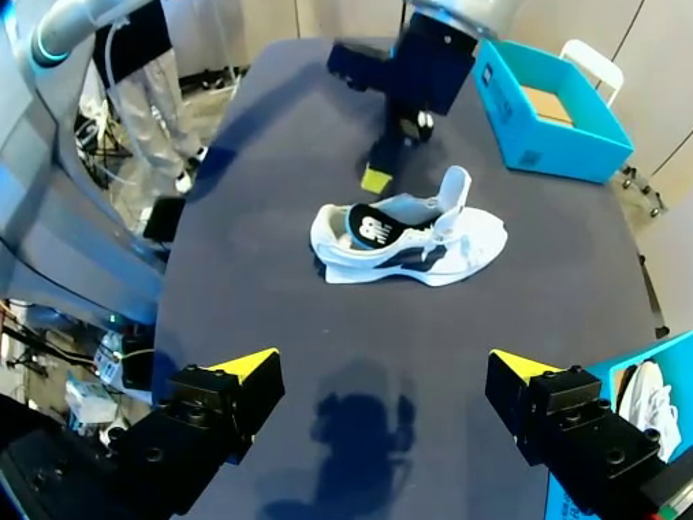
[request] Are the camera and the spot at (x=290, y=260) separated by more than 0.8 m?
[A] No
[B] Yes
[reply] A
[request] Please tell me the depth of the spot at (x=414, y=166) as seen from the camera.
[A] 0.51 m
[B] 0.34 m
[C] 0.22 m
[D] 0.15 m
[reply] A
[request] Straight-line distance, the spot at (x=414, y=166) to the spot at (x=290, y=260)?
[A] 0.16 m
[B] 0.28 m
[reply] B
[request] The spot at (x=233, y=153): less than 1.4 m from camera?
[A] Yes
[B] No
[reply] A
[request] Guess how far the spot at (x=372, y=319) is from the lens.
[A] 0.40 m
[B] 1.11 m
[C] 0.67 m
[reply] A
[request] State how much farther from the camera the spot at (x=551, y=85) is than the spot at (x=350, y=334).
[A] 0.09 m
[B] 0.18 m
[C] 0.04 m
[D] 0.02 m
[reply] B
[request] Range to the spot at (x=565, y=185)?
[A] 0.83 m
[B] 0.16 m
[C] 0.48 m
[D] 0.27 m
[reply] C
